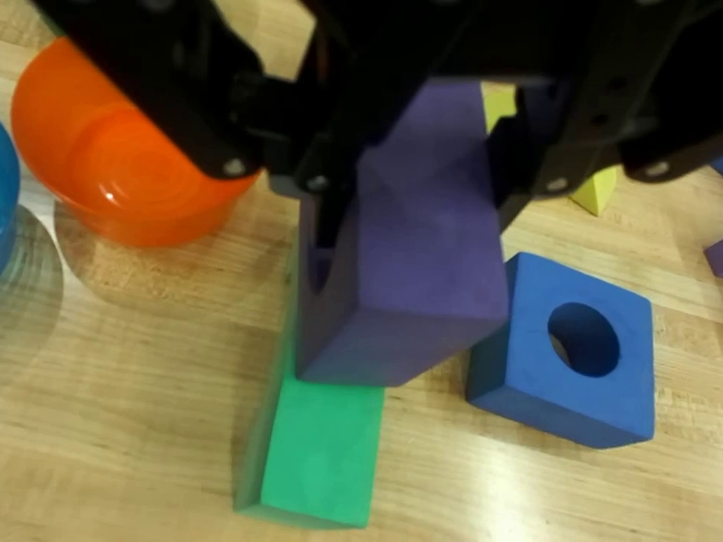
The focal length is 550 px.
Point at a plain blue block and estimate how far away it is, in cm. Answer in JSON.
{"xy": [584, 400], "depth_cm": 28.4}
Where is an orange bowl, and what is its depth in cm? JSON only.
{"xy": [99, 155], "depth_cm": 33.7}
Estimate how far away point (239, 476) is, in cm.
26.8
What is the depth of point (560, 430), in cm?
30.1
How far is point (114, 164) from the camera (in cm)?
33.8
